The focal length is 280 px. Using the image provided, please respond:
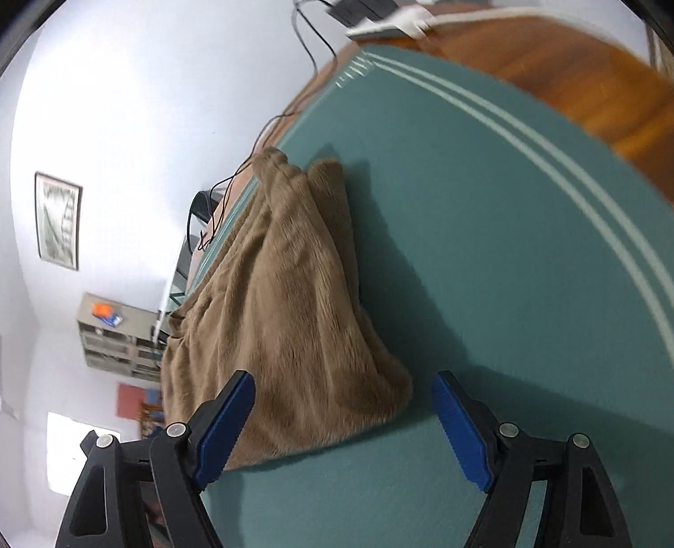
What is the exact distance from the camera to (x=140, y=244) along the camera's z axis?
2104mm

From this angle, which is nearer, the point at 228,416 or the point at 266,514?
the point at 228,416

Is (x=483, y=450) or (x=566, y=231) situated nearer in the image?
(x=483, y=450)

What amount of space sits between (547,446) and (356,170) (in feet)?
0.762

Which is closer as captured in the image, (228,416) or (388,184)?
(228,416)

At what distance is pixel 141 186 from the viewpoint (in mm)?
1681

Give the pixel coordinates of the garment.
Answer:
[285, 325]

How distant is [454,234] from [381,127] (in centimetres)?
14.4

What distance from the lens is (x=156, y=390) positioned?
318.4 cm

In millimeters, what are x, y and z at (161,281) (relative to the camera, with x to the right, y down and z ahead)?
(-1877, 35, 2531)

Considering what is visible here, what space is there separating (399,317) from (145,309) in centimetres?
359.0

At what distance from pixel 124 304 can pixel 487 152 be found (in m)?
3.688

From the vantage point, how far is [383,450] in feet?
0.412

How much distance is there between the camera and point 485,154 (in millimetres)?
136

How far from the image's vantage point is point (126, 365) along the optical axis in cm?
298.3

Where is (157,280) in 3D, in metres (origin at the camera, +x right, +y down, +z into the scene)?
(-1.918, 0.023, 2.507)

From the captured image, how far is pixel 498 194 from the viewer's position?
0.124 meters

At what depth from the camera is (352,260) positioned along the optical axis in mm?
175
